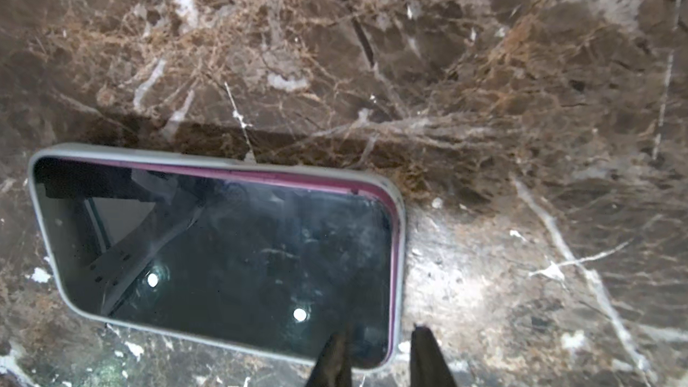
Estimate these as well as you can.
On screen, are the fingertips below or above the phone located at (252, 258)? below
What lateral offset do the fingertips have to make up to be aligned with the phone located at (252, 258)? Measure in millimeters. 47 to the left
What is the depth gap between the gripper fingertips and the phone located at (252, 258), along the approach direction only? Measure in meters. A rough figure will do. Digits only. 0.04
